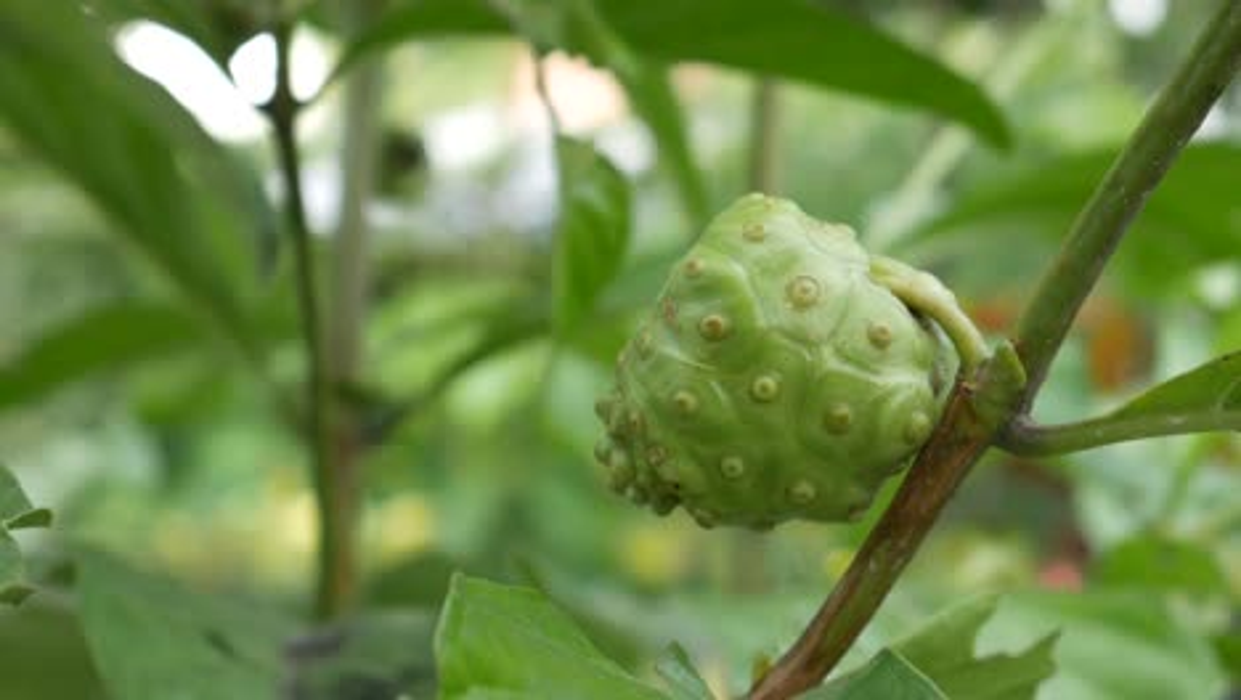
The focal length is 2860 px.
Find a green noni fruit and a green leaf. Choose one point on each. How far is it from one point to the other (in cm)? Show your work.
Green noni fruit: at (778, 375), depth: about 53.4 cm
Green leaf: at (587, 229), depth: about 63.5 cm
Difference in the image plane: about 4.8 cm
Depth difference = 63.5 - 53.4 = 10.1 cm
Distance = sqrt(difference in the image plane^2 + depth difference^2) = sqrt(4.8^2 + 10.1^2) = 11.2 cm
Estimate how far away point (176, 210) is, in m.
0.810
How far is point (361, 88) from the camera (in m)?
0.889
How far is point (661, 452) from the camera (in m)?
0.545
